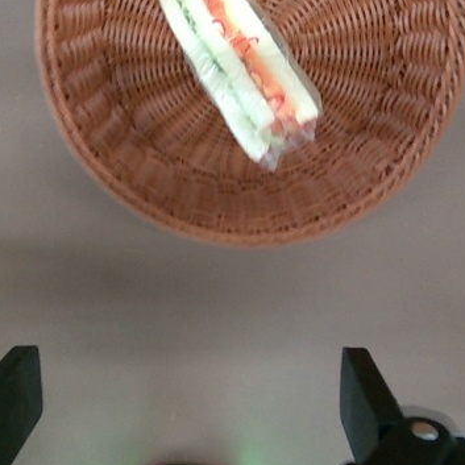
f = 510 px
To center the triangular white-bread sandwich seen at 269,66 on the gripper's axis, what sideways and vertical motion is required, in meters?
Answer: 0.034 right, then 0.101 up
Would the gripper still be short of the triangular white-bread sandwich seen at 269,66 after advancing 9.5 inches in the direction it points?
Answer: nope
